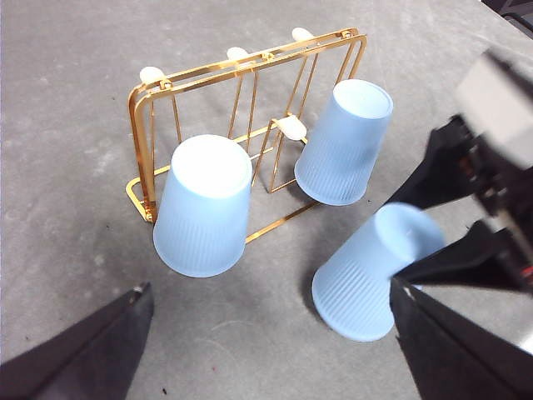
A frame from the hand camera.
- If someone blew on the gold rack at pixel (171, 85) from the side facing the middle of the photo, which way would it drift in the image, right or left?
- left
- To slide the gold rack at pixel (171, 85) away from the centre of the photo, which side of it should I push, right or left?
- right
